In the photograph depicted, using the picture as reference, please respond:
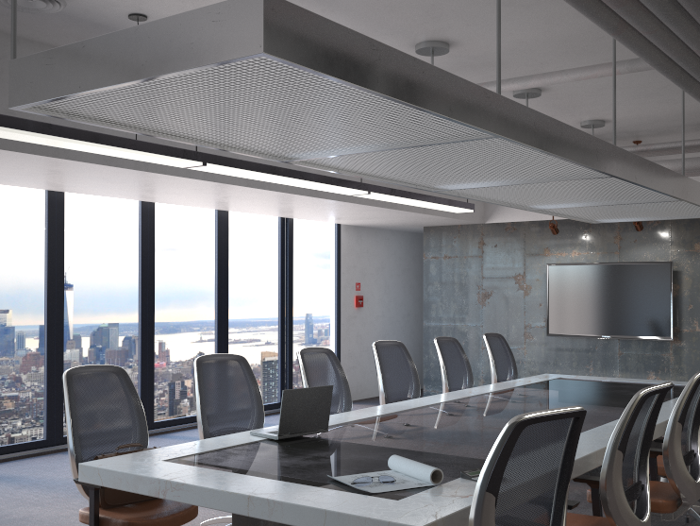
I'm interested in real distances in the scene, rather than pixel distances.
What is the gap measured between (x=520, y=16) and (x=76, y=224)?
5151 mm

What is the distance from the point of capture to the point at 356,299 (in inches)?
483

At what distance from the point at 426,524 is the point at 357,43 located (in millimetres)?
1710

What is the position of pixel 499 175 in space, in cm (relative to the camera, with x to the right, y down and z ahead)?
(96, -56, 534)

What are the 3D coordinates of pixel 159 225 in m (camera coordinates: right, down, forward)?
(-2.13, -0.42, 9.47)

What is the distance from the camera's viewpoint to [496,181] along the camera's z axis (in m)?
5.65

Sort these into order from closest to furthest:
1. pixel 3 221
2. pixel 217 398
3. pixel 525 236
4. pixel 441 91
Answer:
pixel 441 91
pixel 217 398
pixel 3 221
pixel 525 236

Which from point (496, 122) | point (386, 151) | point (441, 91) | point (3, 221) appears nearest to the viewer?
point (441, 91)

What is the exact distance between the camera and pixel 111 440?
14.6 ft

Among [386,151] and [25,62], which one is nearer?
[25,62]

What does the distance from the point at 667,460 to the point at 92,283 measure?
6238 millimetres

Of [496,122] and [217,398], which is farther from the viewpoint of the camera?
[217,398]

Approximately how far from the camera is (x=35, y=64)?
3.32 m

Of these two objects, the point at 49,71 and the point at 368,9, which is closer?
the point at 49,71

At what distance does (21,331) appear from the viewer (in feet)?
26.5

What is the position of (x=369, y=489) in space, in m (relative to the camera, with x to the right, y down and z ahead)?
(0.08, 0.93, 3.41)

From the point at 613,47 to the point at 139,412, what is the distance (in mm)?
3629

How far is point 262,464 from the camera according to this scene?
3.96 m

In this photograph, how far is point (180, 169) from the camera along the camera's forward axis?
7144 millimetres

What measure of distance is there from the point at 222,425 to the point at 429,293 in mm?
7174

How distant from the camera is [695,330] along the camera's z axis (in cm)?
988

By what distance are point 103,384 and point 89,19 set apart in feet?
8.24

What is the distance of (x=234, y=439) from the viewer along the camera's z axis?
4.61 meters
